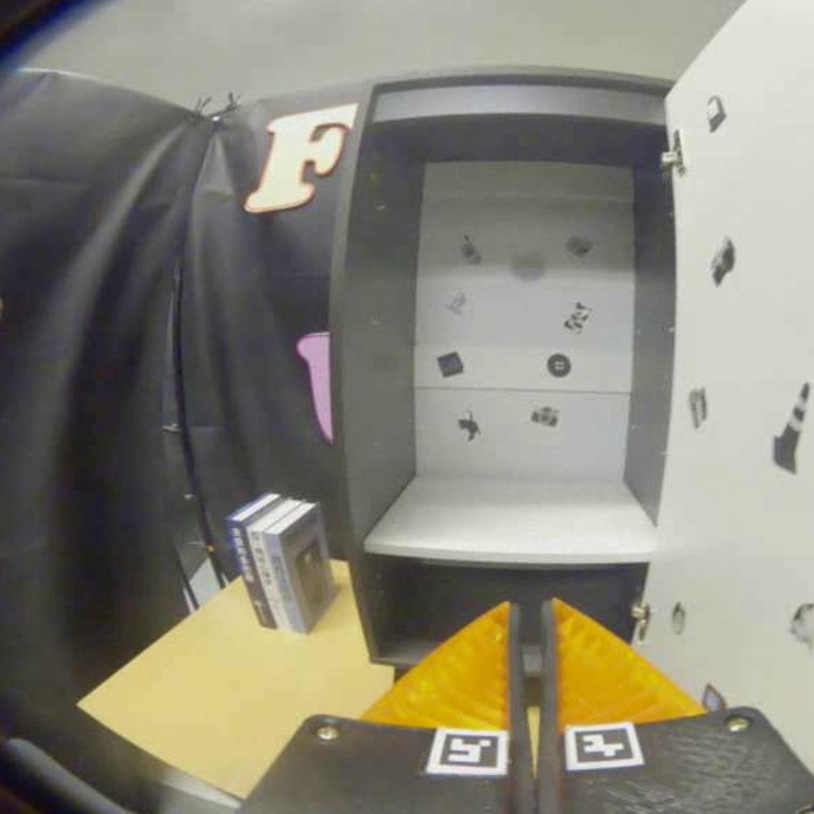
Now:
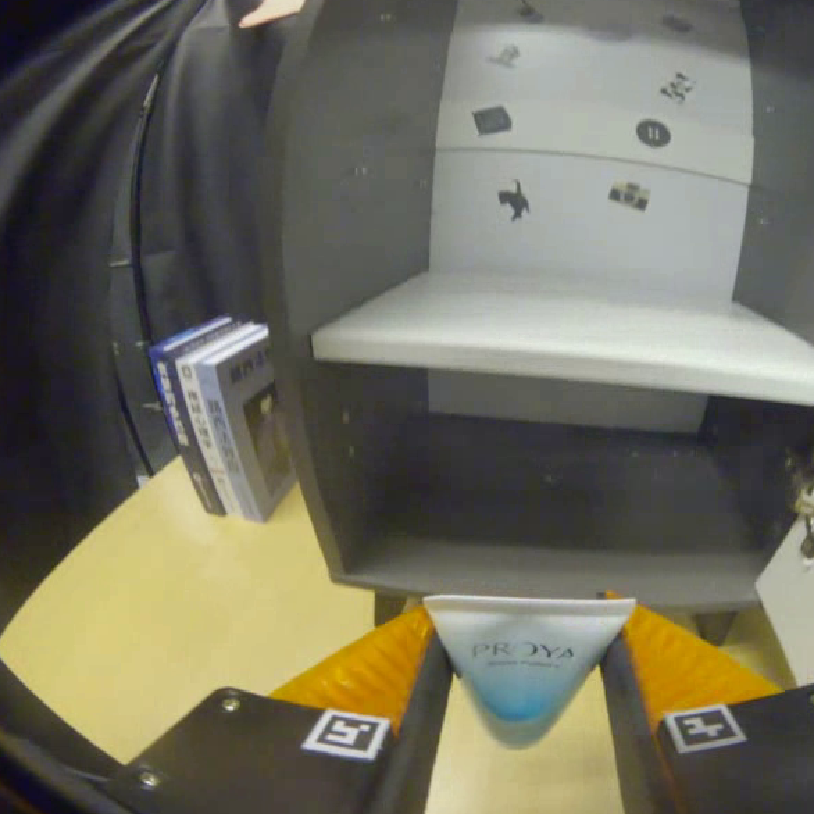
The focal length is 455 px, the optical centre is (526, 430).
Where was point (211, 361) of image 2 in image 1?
[274, 531]
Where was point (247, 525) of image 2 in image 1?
[294, 635]
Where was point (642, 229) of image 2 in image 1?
[555, 441]
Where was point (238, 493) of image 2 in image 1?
[289, 615]
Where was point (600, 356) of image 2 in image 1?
[505, 550]
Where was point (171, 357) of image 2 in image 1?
[243, 525]
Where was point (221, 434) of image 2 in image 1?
[280, 577]
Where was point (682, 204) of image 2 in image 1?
[582, 418]
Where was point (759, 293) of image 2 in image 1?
[634, 477]
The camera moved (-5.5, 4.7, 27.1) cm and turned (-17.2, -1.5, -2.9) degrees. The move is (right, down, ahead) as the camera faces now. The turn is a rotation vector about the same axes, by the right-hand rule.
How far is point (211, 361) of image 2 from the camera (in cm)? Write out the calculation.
In image 1: (274, 531)
Lens distortion: too large to triangulate
Depth by eye ≈ 38.0 cm
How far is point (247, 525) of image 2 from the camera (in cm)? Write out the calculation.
In image 1: (294, 635)
Lens distortion: too large to triangulate
Depth by eye ≈ 47.9 cm
